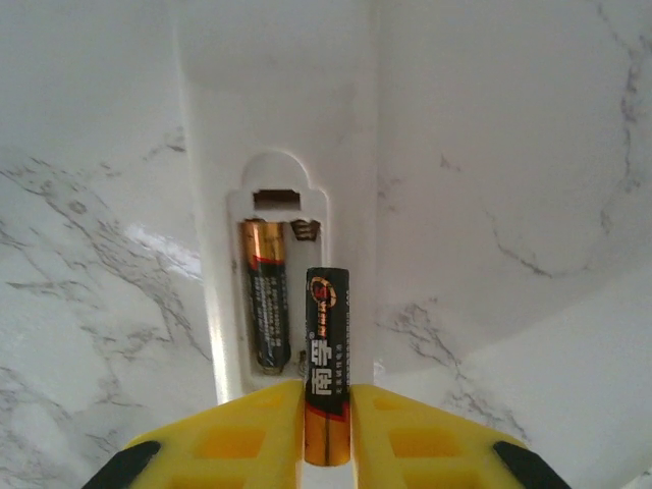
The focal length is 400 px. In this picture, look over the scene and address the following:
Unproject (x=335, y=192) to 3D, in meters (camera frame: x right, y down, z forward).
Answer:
(0.002, -0.013, 0.096)

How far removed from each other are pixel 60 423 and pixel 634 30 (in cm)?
22.4

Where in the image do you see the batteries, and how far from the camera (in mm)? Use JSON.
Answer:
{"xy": [268, 306], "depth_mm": 108}

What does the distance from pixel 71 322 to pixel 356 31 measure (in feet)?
0.433

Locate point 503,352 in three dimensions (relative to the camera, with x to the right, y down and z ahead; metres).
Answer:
(0.057, 0.034, 0.128)

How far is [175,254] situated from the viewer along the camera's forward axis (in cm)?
12.7

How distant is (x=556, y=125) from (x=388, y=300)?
67 millimetres

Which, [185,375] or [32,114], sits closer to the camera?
[32,114]

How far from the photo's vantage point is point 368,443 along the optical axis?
6.4 cm

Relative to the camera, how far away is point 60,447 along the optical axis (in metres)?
0.159

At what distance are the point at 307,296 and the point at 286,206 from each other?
0.024 meters

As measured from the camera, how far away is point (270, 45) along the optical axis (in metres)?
0.088

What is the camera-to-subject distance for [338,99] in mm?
90

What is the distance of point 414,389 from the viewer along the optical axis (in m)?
0.135

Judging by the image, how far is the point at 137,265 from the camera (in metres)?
0.130

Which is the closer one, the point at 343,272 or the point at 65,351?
the point at 343,272

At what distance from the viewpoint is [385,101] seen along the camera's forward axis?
0.352 feet

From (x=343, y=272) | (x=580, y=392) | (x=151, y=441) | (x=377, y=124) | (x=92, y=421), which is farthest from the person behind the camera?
(x=92, y=421)
